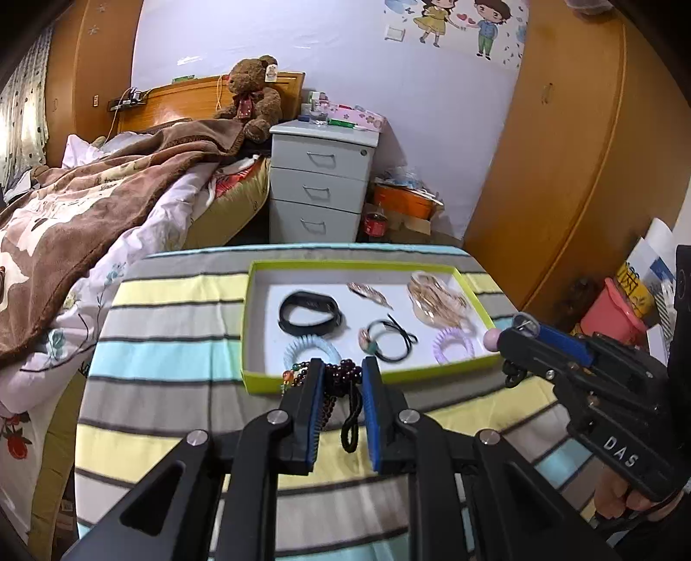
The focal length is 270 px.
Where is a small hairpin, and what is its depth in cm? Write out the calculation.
Position in the image: (369, 294)
Edge pixels: (347, 284), (387, 301)
Size in pixels = sqrt((387 - 347)^2 + (301 - 284)^2) = 43 px
Physical size ≈ 5.4 cm
Distance = focal length * physical size / size in pixels = 270 * 5.4 / 43 = 33.9 cm
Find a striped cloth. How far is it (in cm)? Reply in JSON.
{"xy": [182, 345], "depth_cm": 23.3}
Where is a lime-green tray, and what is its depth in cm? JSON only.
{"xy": [432, 373], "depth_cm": 24.7}
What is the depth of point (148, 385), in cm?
19.3
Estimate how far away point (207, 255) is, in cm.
34.1
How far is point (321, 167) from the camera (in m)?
0.91
